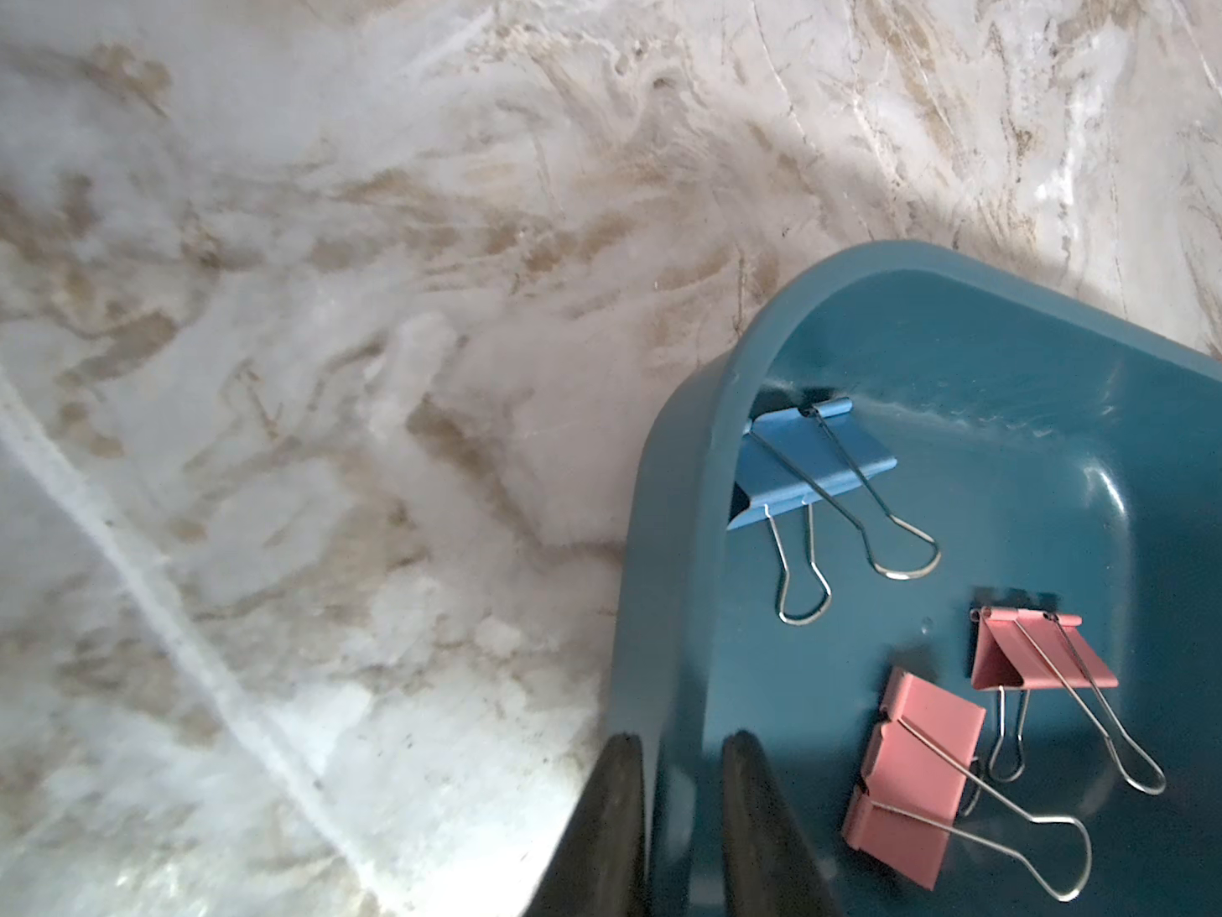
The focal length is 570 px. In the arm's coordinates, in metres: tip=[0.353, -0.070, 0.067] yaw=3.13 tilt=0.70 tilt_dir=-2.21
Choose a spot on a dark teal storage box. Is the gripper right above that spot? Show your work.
Dark teal storage box: at (1195, 442)
Spot straight below the gripper: (589, 661)
Gap right in the image ≈ 0.200 m
Gap up in the image ≈ 0.055 m
Image right, in the arm's axes = (cos(yaw), sin(yaw)) = (cos(3.13), sin(3.13)) = (-1.000, 0.012)
Image up, in the arm's axes = (-sin(yaw), cos(yaw)) = (-0.012, -1.000)
Move = gap right × image right + gap up × image up = 0.200 × (-1.000, 0.012) + 0.055 × (-0.012, -1.000) = (-0.201, -0.053) m
Target = tip + move = (0.353, -0.070) + (-0.201, -0.053) = (0.152, -0.123) m
Length of the move = √((-0.201)² + (-0.053)²) = 0.208 m
Lined up (within 0.02 m)? 0.208 ≥ 0.02, so no
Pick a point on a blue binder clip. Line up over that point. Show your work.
Blue binder clip: at (778, 472)
Spot straight below the gripper: (589, 661)
Gap right in the image ≈ 0.043 m
Gap up in the image ≈ 0.045 m
Image right, in the arm's axes = (cos(yaw), sin(yaw)) = (cos(3.13), sin(3.13)) = (-1.000, 0.012)
Image up, in the arm's axes = (-sin(yaw), cos(yaw)) = (-0.012, -1.000)
Move = gap right × image right + gap up × image up = 0.043 × (-1.000, 0.012) + 0.045 × (-0.012, -1.000) = (-0.044, -0.044) m
Target = tip + move = (0.353, -0.070) + (-0.044, -0.044) = (0.309, -0.114) m
Length of the move = √((-0.044)² + (-0.044)²) = 0.062 m
Already lined up (within 0.02 m)? 0.062 ≥ 0.02, so no
